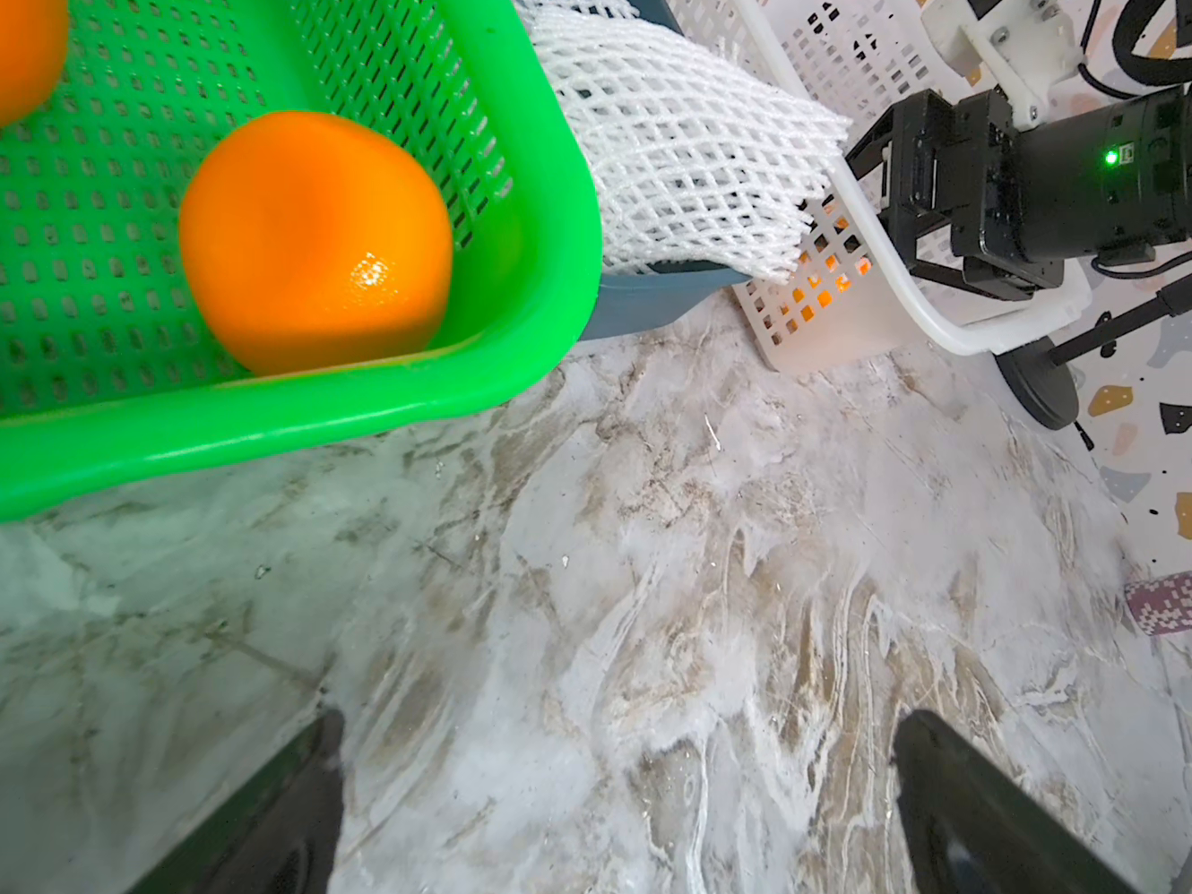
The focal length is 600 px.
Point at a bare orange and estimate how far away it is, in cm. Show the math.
Location: (314, 218)
Endpoints: (183, 258), (447, 217)
Apparent size = √((447 − 183)² + (258 − 217)²) = 267 px
Real size ≈ 7.0 cm
Depth = focal length × real size ÷ apparent size = 600 × 7.0 ÷ 267 = 15.7 cm
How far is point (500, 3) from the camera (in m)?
0.181
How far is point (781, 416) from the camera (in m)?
0.337
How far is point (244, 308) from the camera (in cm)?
15.8
